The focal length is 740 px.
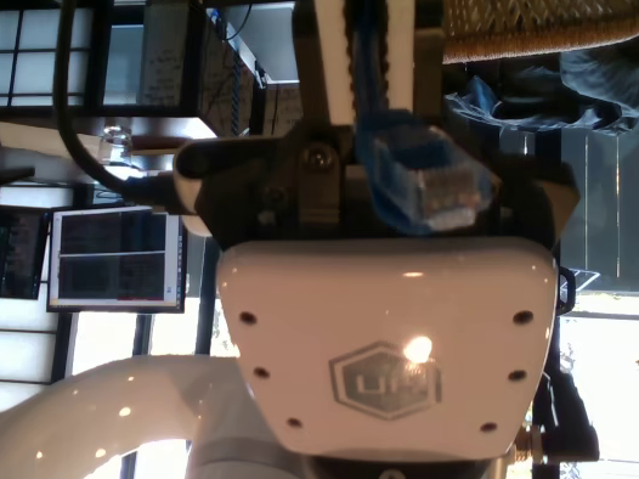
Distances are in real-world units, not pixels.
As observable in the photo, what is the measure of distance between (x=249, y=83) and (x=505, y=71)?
28.05 inches

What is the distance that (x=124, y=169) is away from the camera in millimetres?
2083

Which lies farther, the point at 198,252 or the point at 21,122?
the point at 198,252

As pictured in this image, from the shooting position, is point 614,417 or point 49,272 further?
point 614,417

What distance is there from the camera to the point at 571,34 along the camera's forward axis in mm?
1276

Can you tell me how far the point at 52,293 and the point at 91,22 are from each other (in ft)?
3.06

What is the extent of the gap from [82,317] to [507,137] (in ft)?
5.21

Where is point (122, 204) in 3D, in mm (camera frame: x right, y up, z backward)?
(-574, 100, -2145)

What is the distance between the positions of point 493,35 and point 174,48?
1496 mm

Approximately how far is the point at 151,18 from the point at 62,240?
33.80 inches

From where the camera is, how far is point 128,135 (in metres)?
1.84

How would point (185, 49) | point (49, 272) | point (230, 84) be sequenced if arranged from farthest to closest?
point (49, 272), point (230, 84), point (185, 49)

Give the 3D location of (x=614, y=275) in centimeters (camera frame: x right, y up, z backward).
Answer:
(111.0, -13.6, -282.6)

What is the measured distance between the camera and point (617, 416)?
9.272 feet

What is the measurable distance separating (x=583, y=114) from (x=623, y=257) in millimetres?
1049

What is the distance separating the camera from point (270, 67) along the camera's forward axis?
1.94 meters

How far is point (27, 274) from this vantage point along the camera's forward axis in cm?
225.4

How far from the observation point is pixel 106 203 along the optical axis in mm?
2184

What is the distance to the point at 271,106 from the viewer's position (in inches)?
91.00

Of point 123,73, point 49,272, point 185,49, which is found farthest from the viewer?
point 123,73

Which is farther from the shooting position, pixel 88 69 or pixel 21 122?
pixel 88 69

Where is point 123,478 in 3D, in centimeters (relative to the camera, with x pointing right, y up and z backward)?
(-73.0, -88.8, -274.6)

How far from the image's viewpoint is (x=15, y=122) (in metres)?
1.82
